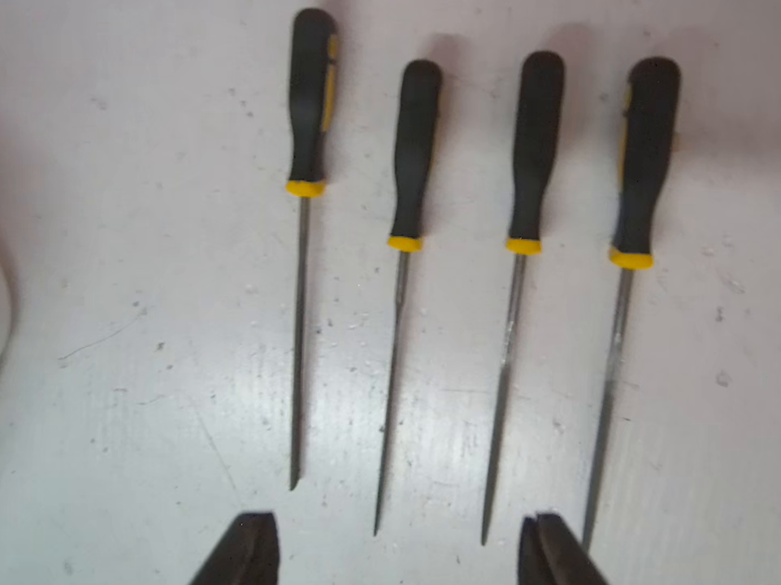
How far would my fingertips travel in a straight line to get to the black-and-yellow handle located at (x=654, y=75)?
It's 0.140 metres.

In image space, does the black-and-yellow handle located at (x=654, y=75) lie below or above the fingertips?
In the image, the black-and-yellow handle located at (x=654, y=75) is above the fingertips.

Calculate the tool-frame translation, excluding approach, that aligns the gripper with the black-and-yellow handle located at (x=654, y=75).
Shift 0.073 metres right and 0.054 metres up.

